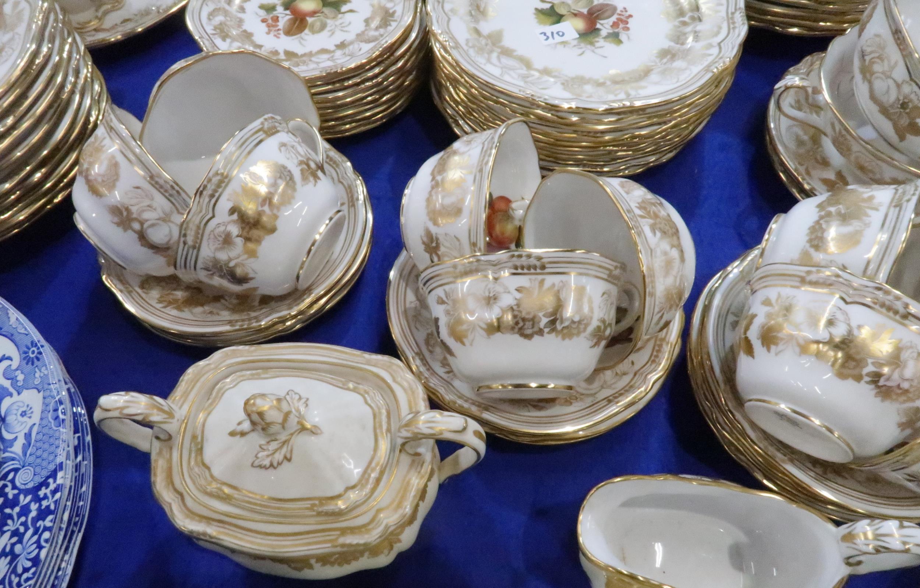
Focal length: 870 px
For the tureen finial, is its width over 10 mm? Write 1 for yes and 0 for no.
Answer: 1
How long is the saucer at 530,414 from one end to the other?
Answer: 136 mm.
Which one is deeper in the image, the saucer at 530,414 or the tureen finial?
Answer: The saucer.
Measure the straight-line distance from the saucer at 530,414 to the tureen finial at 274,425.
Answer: 139 mm.
